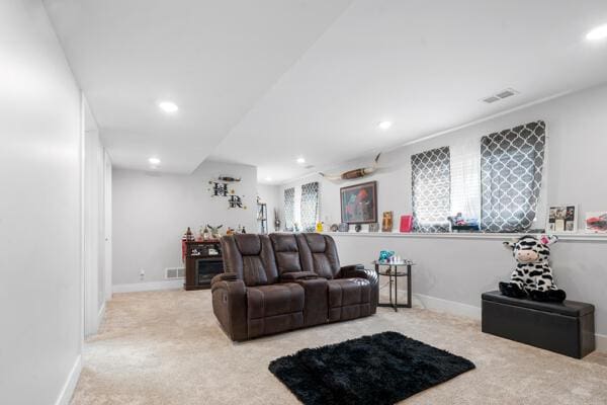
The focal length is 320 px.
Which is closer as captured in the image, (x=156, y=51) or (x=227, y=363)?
(x=156, y=51)

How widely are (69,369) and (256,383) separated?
1.26m

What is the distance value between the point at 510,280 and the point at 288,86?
307cm

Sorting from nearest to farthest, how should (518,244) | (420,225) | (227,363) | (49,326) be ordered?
(49,326) < (227,363) < (518,244) < (420,225)

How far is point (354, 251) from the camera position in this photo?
5.81m

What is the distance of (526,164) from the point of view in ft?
11.4

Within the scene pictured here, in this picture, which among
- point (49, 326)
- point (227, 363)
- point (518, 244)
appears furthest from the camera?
point (518, 244)

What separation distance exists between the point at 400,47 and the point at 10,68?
2.27 m

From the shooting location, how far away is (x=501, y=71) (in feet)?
9.00

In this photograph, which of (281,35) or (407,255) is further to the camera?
(407,255)

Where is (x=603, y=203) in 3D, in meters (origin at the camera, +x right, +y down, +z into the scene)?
(2.77, 0.00, 2.93)

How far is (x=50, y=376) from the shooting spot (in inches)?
67.1

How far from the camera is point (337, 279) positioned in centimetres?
401

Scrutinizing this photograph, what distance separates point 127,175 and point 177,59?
14.6 feet

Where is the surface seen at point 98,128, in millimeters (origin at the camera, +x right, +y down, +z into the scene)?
(-2275, -826, 3518)

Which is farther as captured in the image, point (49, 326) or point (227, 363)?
point (227, 363)

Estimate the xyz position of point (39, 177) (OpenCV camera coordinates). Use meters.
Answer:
(-1.31, -0.12, 1.57)

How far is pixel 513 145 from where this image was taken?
3.62 metres

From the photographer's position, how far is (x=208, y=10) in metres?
1.64

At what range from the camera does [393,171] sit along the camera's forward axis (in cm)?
527

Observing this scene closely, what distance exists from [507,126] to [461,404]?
3.11 metres

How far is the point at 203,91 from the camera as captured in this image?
2.62m

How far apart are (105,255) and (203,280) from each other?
5.79ft
